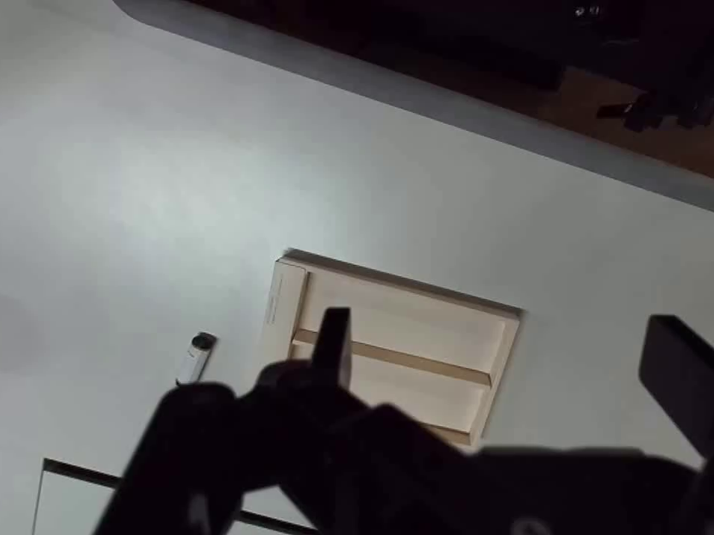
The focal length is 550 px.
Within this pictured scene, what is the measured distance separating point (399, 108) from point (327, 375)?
1.652 feet

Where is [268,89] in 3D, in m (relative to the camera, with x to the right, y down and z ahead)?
(-0.092, -0.188, 0.586)

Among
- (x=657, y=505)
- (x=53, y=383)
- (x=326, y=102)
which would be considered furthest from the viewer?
(x=53, y=383)

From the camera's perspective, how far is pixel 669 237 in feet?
1.981

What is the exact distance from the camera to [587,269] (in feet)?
2.034

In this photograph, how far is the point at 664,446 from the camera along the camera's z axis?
0.683m

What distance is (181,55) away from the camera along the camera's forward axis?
58.2 centimetres

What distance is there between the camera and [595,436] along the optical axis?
0.684 m

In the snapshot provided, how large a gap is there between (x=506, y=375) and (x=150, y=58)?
537mm

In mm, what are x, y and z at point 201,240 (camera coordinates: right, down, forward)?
(-176, -31, 639)

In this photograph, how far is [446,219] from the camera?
0.613 meters

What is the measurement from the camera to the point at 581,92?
1.456 meters

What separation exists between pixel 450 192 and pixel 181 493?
54.8cm

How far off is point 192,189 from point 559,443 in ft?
1.801

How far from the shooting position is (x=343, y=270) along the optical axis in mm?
637

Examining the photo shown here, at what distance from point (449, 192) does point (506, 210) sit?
0.226 feet

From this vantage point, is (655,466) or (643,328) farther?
(643,328)

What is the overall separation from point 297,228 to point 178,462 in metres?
0.542

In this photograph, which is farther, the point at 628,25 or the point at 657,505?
the point at 628,25

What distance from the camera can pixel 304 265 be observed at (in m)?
0.626

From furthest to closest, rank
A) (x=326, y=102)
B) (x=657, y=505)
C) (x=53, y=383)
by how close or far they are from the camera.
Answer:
(x=53, y=383)
(x=326, y=102)
(x=657, y=505)

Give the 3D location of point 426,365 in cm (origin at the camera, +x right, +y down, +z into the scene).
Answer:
(8.5, 11.9, 66.0)

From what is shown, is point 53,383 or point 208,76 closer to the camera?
point 208,76
